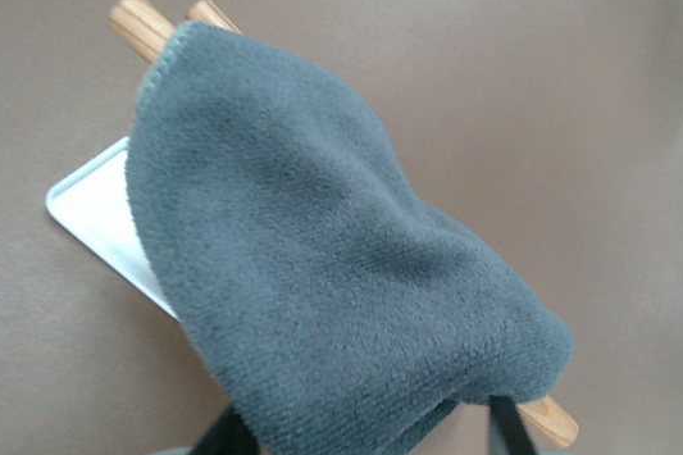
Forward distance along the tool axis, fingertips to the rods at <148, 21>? It's 6 mm.
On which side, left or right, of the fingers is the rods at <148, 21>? The rods at <148, 21>? left.
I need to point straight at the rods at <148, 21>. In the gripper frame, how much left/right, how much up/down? Shift 73 mm left and 128 mm up.
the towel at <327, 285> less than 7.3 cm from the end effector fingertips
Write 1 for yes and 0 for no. 1
